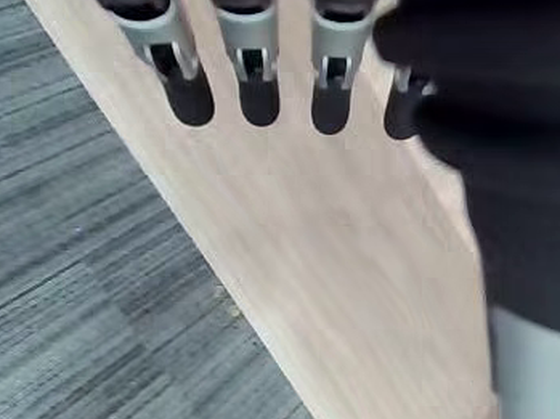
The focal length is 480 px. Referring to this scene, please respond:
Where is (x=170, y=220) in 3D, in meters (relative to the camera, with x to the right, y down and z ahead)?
(-0.134, 0.014, 0.622)

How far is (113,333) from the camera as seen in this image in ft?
1.87

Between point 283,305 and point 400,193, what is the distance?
247 millimetres

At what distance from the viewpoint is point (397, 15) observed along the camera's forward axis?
0.196ft

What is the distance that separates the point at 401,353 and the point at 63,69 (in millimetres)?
559

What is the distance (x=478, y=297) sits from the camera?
0.72 meters

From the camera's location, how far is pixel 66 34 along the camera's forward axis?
0.58 metres

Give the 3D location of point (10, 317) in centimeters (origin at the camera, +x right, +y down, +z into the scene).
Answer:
(-27.6, 11.1, 53.3)

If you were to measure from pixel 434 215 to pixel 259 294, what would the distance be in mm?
306

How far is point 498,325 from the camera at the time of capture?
0.06 metres

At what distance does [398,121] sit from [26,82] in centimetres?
55.2

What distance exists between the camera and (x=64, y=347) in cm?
54.7

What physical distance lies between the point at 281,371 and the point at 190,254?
19.6cm

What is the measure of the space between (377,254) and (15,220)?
0.43 meters

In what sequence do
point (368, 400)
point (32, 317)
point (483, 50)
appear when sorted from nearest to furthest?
point (483, 50) < point (32, 317) < point (368, 400)

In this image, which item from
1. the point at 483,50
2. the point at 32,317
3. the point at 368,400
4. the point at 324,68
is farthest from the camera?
the point at 368,400

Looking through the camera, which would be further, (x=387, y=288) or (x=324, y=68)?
(x=387, y=288)

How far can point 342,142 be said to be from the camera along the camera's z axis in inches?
26.37

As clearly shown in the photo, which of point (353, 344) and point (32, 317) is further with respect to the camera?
point (353, 344)

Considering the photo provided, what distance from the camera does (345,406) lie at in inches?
23.61

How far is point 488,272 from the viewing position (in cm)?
6.0

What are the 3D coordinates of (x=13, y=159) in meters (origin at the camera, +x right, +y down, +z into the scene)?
(-0.289, -0.055, 0.566)
